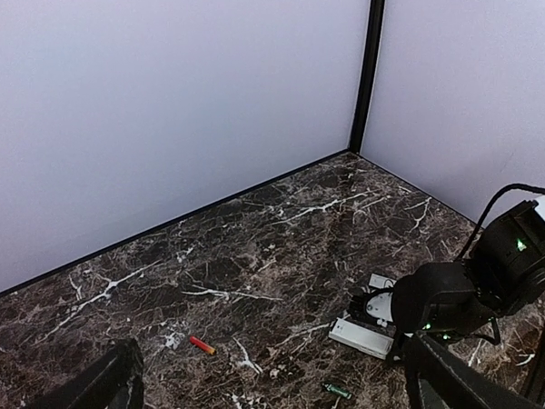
Centering the claw on the dark green battery at (x=328, y=386) means moving it 80 mm right and 303 mm down.
The approach-axis offset between the TCP and the dark green battery at (x=328, y=386) is 163 mm.
To grasp the red-orange battery at (x=195, y=341), the jaws have to slide left.
The fingertips would draw even with the red-orange battery at (x=195, y=341) after a forward move of 229 mm.
